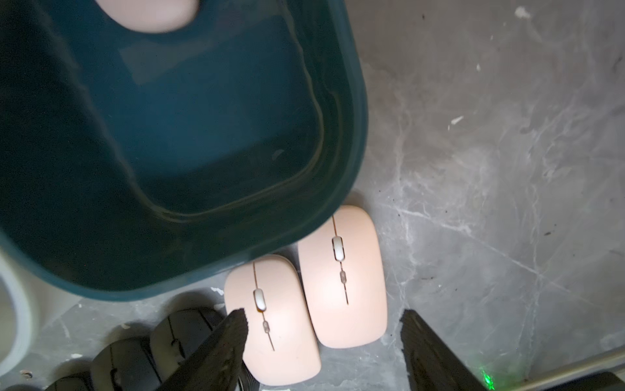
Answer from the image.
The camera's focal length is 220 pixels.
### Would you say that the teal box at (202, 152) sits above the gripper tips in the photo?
Yes.

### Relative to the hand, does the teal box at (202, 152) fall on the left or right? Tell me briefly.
Left for the teal box.

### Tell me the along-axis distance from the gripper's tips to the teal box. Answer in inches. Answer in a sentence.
That'd be 3.2 inches.

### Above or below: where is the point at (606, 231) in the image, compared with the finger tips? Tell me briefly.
The point at (606, 231) appears above the finger tips in the image.

